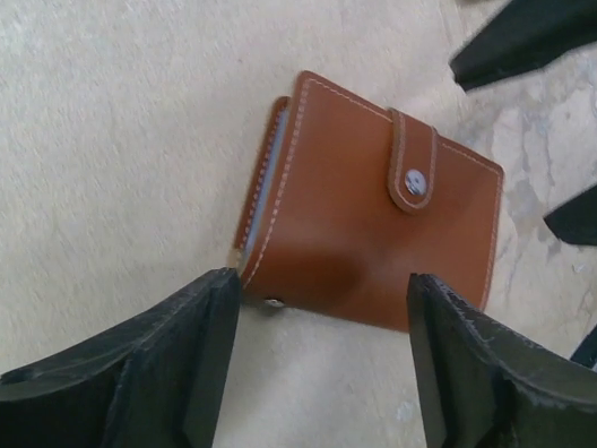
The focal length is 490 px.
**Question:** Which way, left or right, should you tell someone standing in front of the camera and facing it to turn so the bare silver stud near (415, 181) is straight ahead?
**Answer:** Left

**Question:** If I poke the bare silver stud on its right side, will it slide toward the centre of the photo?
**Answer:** Yes

